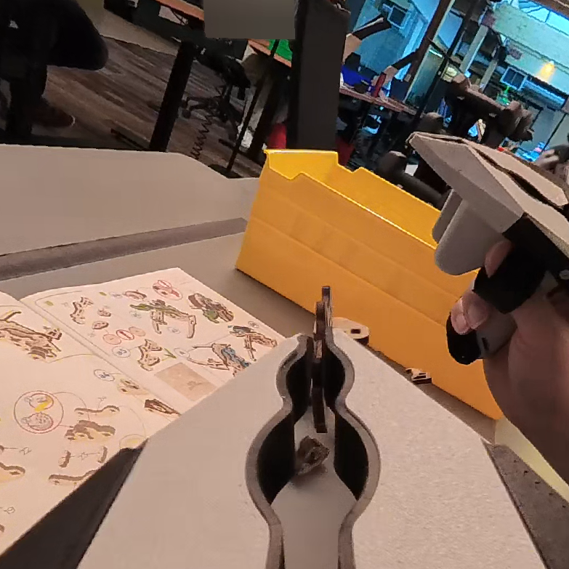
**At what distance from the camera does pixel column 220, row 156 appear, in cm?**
432.3 centimetres

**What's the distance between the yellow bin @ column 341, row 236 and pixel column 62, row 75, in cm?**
442.0 centimetres

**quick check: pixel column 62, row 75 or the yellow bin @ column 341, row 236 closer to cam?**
the yellow bin @ column 341, row 236

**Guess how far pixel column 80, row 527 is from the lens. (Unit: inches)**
3.1 inches

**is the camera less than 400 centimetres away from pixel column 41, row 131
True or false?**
true

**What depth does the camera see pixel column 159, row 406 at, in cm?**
28.7 centimetres

